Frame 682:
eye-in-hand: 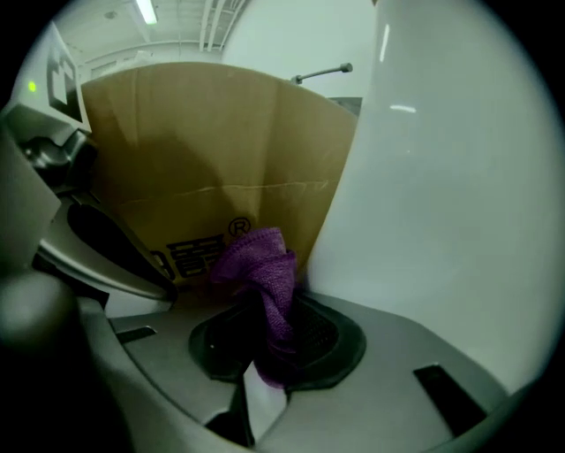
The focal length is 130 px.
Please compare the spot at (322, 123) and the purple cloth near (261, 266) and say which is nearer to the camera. The purple cloth near (261, 266) is nearer.
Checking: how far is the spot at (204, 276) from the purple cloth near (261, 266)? Around 0.189 m, point to point.
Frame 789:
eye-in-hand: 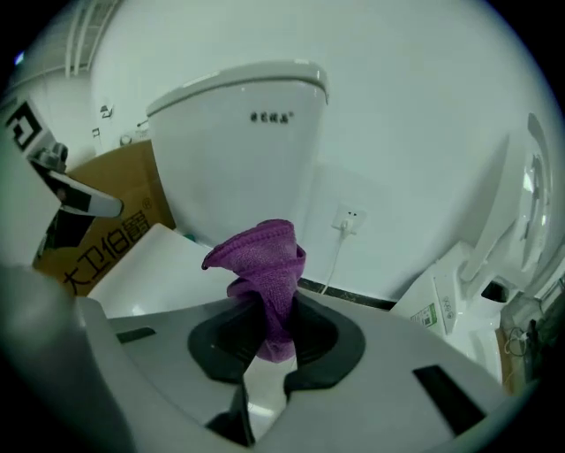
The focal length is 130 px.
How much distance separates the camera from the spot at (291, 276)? About 0.073 m from the camera.
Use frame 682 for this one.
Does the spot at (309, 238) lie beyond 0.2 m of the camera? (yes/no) yes
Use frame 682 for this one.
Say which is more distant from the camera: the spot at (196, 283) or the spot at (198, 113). I'd go with the spot at (196, 283).
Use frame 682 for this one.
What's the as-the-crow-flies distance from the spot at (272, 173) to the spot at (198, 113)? Straight line: 0.106 m.
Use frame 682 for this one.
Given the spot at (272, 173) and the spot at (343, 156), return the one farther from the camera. It's the spot at (343, 156).
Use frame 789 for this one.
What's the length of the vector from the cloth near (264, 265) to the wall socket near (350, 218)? About 0.368 m apart.
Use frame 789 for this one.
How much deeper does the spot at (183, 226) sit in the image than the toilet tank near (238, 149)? Depth difference is 0.156 m.
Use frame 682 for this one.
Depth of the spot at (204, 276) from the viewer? 0.204 m from the camera.
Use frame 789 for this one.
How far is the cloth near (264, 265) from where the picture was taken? Maybe 0.072 m.
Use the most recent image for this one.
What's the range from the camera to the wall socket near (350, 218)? About 0.369 m.
